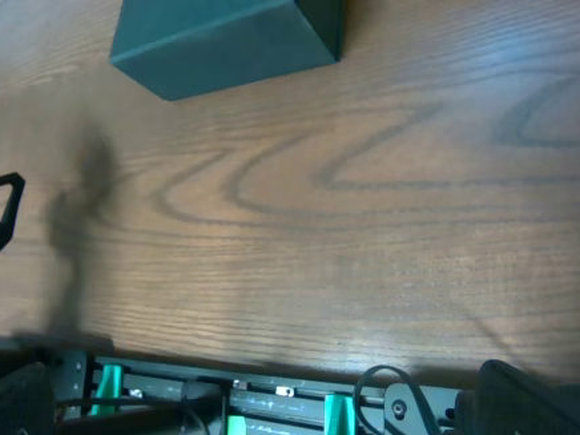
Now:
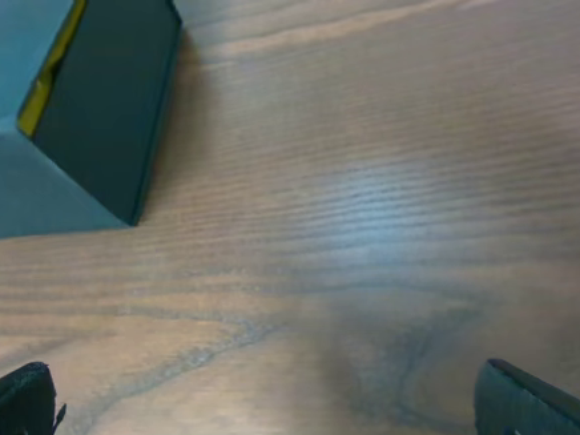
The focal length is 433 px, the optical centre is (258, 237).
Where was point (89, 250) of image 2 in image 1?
[309, 82]
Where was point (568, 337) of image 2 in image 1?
out of view
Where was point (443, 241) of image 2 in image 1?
[557, 39]
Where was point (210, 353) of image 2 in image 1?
[399, 128]
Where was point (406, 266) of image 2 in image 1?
[529, 59]
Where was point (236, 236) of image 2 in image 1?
[410, 57]
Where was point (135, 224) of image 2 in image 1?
[338, 60]
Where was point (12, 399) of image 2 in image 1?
on the gripper
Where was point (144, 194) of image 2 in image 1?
[342, 40]
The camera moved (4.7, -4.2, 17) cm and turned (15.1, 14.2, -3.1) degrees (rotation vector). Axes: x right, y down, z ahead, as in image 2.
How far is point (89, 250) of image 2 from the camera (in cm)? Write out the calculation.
Match in image 1: (309, 82)
Lens distortion: small
With the camera's turn undone = (309, 82) rotated by (-15.1, -14.2, 3.1) degrees = (206, 203)
Disparity in x = 206 - 89 = 117 px
Pixels from centre = 206 - 258 = -52 px
Depth = (focal length * move right - pixels from centre * move ahead) / disparity = (433 * 4.7 - (-52) * 17) / 117 = (2035.1 - (-884)) / 117 = 2919.1 / 117 = 24.9 cm
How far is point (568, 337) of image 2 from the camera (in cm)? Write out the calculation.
Match in image 1: out of view, so can't triangulate
Estimated depth ≈ 15.9 cm
